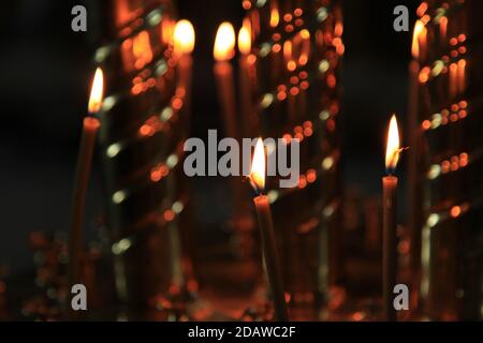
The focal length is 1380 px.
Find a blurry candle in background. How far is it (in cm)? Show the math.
Position in the image: (414, 145)
Opposite edges: (414, 278), (416, 20)
Apparent span = √((416 - 414)² + (278 - 20)²) = 258 px
True span ≈ 13.8 cm
Depth = focal length × true span / apparent span = 1380 × 13.8 / 258 = 73.8 cm
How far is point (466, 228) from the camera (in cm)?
70.9
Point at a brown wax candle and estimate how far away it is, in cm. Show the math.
Position in the image: (79, 196)
Opposite edges: (71, 284), (90, 117)
Apparent span = √((90 - 71)² + (284 - 117)²) = 168 px
True span ≈ 7.7 cm
Depth = focal length × true span / apparent span = 1380 × 7.7 / 168 = 63.2 cm
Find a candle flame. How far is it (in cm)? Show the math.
Position in the image: (392, 145)
Opposite edges: (391, 169), (394, 115)
Apparent span = √((394 - 391)² + (169 - 115)²) = 54 px
True span ≈ 2.5 cm
Depth = focal length × true span / apparent span = 1380 × 2.5 / 54 = 63.9 cm
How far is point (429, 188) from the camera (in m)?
0.714
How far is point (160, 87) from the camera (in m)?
0.729
